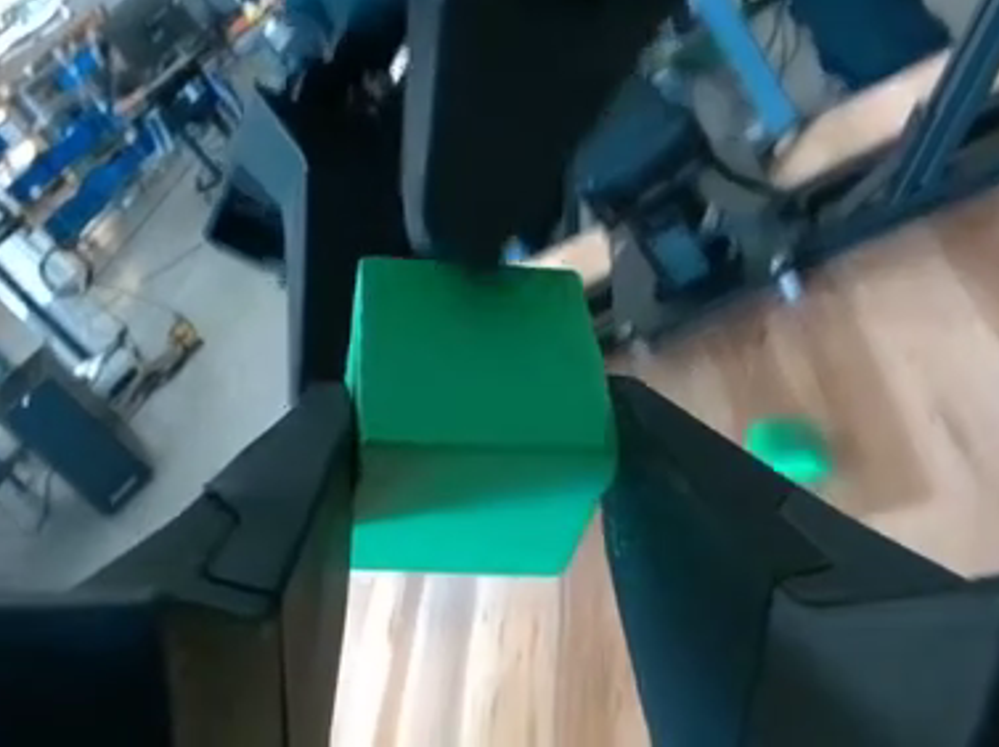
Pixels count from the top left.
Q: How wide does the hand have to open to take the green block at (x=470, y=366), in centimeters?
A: I'd say 2.8 cm.
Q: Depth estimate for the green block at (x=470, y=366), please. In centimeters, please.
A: 9.6 cm or so.
